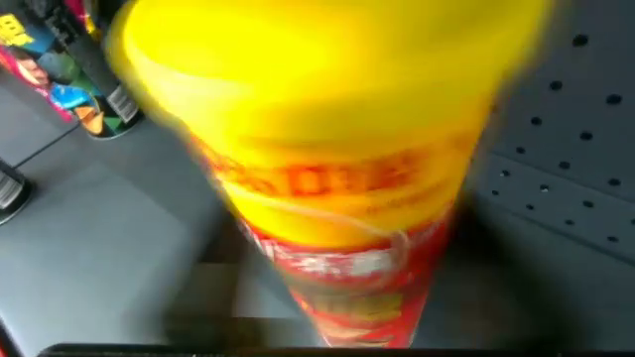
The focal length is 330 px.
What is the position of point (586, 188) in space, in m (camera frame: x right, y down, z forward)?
(0.168, 0.006, 0.205)

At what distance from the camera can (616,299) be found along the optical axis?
0.210m

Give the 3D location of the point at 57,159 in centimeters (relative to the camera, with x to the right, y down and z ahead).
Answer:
(-28.3, -2.2, 35.3)

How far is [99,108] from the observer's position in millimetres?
331

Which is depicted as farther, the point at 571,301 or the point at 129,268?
the point at 129,268

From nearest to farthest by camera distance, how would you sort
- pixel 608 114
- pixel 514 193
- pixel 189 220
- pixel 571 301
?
pixel 608 114 < pixel 571 301 < pixel 514 193 < pixel 189 220

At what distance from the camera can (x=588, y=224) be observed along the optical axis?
221 mm

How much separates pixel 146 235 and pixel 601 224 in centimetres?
33.9

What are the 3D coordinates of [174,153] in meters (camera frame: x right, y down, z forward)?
(-0.149, -0.027, 0.339)

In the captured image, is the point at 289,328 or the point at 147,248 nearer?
the point at 289,328

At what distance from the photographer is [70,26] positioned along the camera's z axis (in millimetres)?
285

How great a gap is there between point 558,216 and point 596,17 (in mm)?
138

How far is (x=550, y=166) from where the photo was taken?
209 mm

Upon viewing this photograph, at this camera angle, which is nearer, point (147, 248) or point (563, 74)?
point (563, 74)

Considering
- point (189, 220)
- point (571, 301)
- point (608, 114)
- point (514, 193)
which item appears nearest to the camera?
point (608, 114)

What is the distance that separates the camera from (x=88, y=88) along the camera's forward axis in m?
0.314

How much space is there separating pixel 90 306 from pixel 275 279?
0.460 ft

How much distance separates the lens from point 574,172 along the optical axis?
0.661 ft

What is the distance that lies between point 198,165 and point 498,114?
261 mm

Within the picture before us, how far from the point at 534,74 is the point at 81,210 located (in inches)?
14.60

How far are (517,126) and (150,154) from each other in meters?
0.330

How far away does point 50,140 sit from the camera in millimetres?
382

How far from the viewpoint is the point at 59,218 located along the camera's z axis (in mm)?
301
